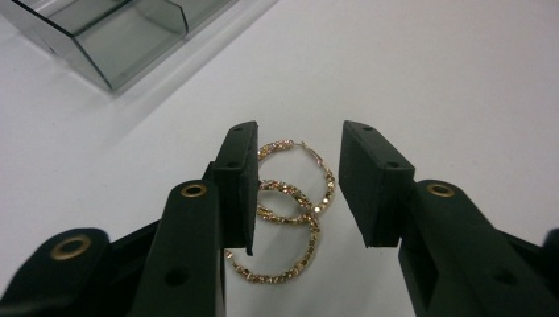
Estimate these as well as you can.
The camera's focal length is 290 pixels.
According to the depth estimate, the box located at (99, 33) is 0.138 metres from the camera.
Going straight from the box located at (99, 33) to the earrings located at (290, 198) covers 0.123 metres.
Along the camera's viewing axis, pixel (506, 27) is 0.192 metres out.
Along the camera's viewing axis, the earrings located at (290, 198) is 0.141 metres out.
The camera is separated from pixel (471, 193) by 0.137 metres.
